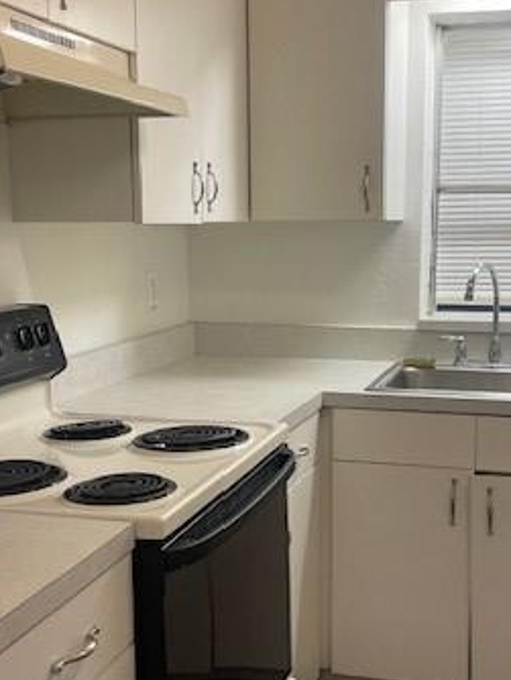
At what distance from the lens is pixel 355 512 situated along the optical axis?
8.67 ft

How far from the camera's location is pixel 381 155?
289 centimetres

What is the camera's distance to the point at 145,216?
2.29 m

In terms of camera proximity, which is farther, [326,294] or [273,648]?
[326,294]

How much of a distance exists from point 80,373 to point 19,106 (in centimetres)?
71

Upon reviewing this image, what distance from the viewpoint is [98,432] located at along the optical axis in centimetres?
210

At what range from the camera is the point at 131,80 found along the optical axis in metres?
2.23

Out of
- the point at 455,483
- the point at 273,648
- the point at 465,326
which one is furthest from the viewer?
the point at 465,326

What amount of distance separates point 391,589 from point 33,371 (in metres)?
1.15

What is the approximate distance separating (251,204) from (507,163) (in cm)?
84

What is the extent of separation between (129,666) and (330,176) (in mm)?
1802

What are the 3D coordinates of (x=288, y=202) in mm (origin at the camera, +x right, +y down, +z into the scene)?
(101, -417, 2996)

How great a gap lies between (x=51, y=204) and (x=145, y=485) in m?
0.88

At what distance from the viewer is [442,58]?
123 inches

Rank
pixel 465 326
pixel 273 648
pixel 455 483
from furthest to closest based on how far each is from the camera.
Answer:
pixel 465 326 → pixel 455 483 → pixel 273 648

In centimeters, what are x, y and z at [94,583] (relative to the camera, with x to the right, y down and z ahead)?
(-23, 35, 139)

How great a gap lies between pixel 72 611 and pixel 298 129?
1955 mm

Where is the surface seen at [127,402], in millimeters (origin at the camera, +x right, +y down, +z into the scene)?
(-327, 160, 2513)

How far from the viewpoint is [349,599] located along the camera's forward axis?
2.67 metres

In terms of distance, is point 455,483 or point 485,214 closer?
point 455,483

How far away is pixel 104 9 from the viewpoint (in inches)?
82.7

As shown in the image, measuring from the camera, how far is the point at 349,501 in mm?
2646

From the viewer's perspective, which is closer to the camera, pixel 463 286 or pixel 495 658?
pixel 495 658
